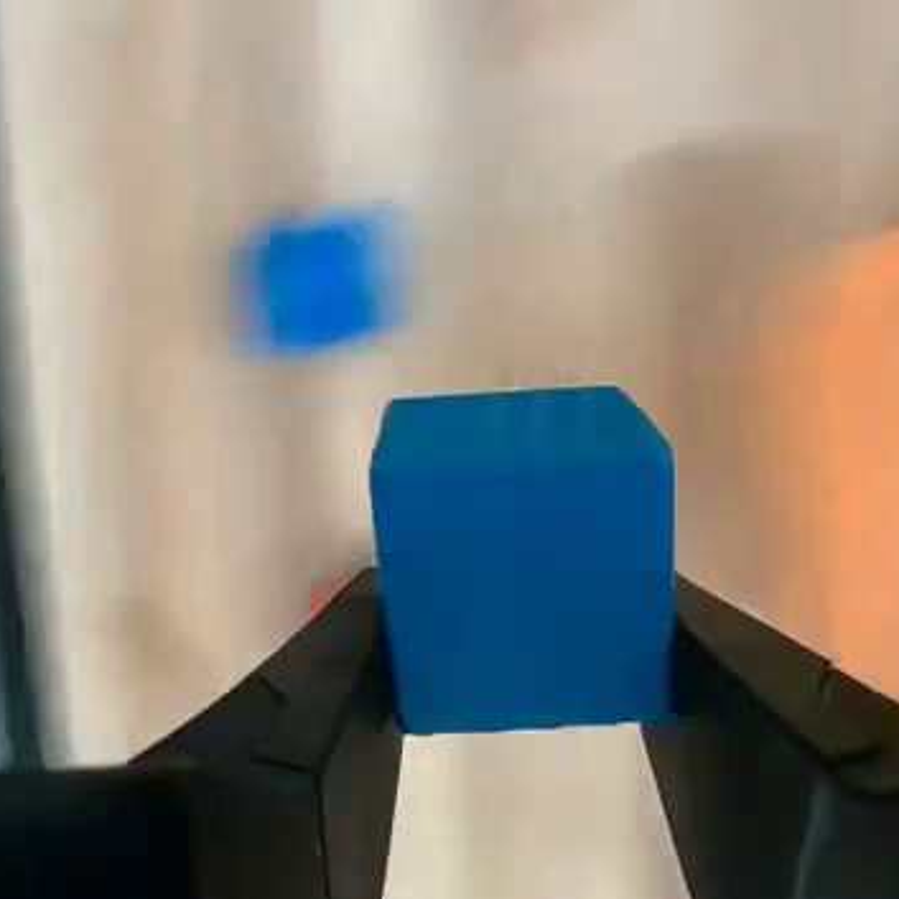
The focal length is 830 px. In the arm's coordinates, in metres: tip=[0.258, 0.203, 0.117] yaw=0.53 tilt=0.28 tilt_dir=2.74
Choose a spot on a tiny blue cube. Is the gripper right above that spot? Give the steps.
Tiny blue cube: pixel (523, 553)
Going straight down, the gripper lands at: (528, 602)
Error right in the picture ≈ 0.001 m
Error up in the picture ≈ 0.013 m
Picture right, in the arm's axes = (cos(yaw), sin(yaw)) = (cos(0.53), sin(0.53)) = (0.863, 0.506)
Picture up, in the arm's axes = (-sin(yaw), cos(yaw)) = (-0.506, 0.863)
Move = error right × picture right + error up × picture up = 0.001 × (0.863, 0.506) + 0.013 × (-0.506, 0.863) = (-0.006, 0.012) m
New position = tip + move = (0.258, 0.203) + (-0.006, 0.012) = (0.252, 0.215) m
Distance to move = √((-0.006)² + 0.012²) = 0.013 m
Lined up (within 0.02 m)? 0.013 < 0.02, so yes
